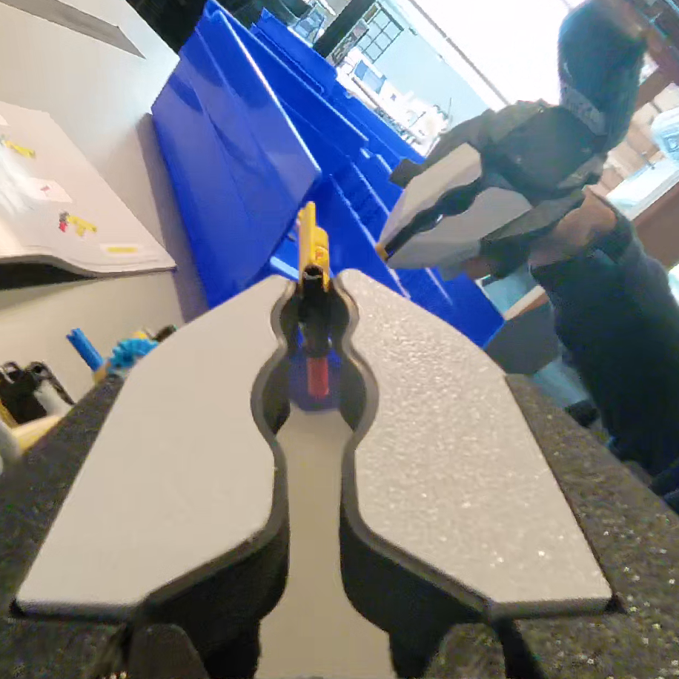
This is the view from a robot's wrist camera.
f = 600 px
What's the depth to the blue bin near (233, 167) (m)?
0.368 metres
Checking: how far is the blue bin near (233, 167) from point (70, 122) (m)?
0.111 metres
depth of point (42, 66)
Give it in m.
0.400 metres
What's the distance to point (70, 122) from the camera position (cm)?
37.3 centimetres
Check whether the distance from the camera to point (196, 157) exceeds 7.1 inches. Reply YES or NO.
YES
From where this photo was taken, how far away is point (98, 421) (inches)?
3.4 inches
